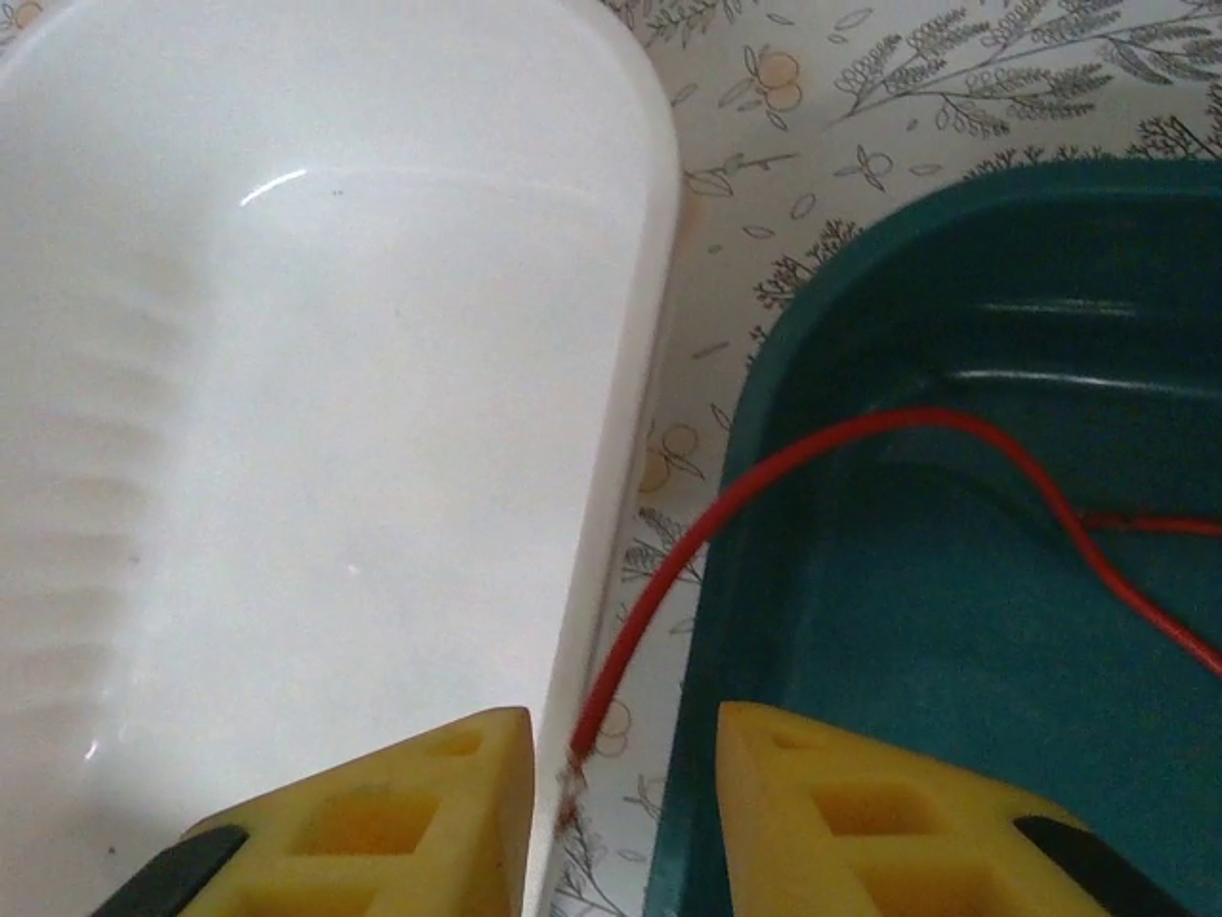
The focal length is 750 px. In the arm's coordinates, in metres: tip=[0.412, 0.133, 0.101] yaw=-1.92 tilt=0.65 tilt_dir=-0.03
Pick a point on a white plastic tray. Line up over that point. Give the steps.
White plastic tray: at (333, 253)
Spot straight below the gripper: (654, 717)
Error right in the image ≈ -0.100 m
Error up in the image ≈ 0.114 m
Image right, in the arm's axes = (cos(yaw), sin(yaw)) = (cos(-1.92), sin(-1.92)) = (-0.342, -0.940)
Image up, in the arm's axes = (-sin(yaw), cos(yaw)) = (0.940, -0.342)
Move = error right * image right + error up * image up = -0.100 * (-0.342, -0.940) + 0.114 * (0.940, -0.342) = (0.141, 0.055) m
Target = tip + move = (0.412, 0.133) + (0.141, 0.055) = (0.553, 0.188) m
Length of the move = sqrt(0.141^2 + 0.055^2) = 0.151 m
Lined up before the move (within 0.02 m)? 0.151 >= 0.02, so no
